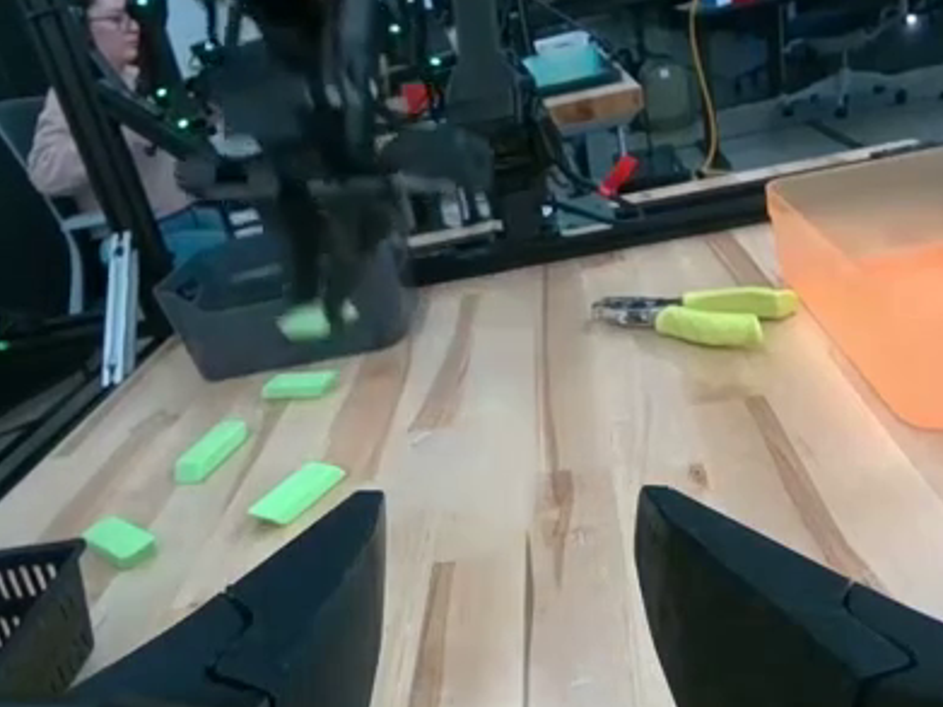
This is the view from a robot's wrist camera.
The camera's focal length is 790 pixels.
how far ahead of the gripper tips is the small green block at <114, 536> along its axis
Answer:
284 millimeters
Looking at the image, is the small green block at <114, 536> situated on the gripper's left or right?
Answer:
Left
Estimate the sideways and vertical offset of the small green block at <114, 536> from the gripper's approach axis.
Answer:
Left by 199 millimeters, down by 164 millimeters
